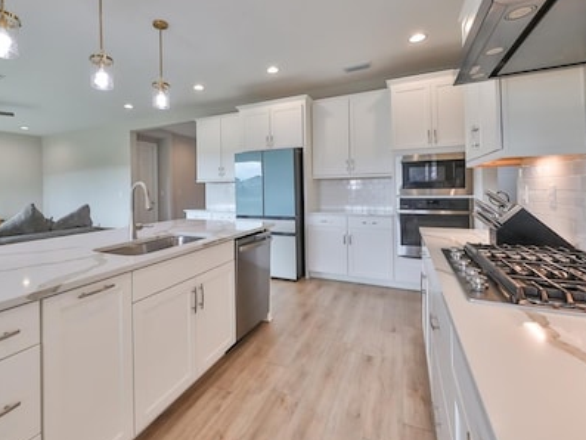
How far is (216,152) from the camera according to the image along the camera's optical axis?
14.5 feet

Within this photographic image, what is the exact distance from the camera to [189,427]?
1636mm

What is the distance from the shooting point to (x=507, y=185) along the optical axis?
2373 millimetres

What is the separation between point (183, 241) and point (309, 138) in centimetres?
244

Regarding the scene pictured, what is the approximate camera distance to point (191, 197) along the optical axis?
7.18 meters

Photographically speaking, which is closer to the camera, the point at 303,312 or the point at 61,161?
the point at 303,312

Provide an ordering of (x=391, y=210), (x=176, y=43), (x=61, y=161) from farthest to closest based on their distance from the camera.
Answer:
(x=61, y=161) > (x=391, y=210) > (x=176, y=43)

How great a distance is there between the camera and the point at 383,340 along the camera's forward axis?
102 inches

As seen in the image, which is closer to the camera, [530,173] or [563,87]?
[563,87]

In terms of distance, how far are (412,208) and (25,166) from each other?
7.93m

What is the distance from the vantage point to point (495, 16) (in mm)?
1024

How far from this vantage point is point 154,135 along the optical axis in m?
6.29

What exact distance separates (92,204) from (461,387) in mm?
7084

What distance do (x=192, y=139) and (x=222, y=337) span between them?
5917 mm

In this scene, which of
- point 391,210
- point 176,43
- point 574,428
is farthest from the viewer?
point 391,210

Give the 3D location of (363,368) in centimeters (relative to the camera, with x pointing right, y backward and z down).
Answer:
(42, -222, 94)

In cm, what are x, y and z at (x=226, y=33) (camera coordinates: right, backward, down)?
(-60, -245, -165)

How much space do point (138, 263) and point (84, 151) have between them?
246 inches

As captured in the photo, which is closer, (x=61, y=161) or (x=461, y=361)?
(x=461, y=361)

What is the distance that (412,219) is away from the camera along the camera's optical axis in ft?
11.5

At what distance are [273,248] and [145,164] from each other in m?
4.12

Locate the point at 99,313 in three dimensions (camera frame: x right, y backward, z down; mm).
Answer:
(-787, -1185, 365)

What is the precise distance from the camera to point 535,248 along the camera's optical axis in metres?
1.68
